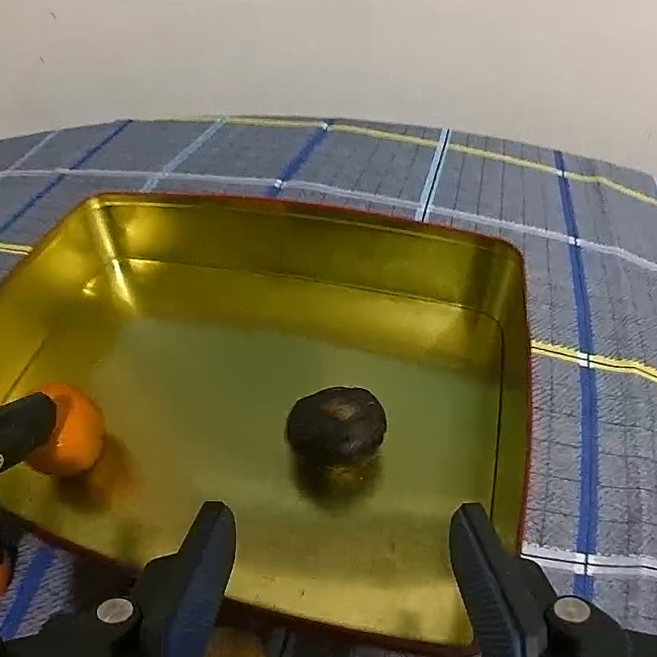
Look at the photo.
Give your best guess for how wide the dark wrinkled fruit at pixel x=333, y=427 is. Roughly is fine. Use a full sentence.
The dark wrinkled fruit at pixel x=333, y=427 is approximately 4cm in width.
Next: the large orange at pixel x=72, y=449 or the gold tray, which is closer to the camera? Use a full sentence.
Comparing how far the large orange at pixel x=72, y=449 and the gold tray are from the camera, the nearer is the large orange.
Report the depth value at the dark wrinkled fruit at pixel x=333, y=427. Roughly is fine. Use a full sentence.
The distance between the camera and the dark wrinkled fruit at pixel x=333, y=427 comes out to 18cm.
